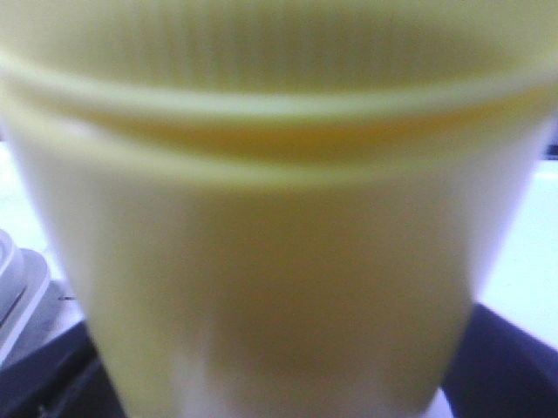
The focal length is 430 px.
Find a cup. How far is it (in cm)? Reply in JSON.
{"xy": [275, 186], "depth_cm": 23.3}
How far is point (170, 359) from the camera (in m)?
0.078
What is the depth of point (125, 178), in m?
0.260
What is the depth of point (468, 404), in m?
0.064
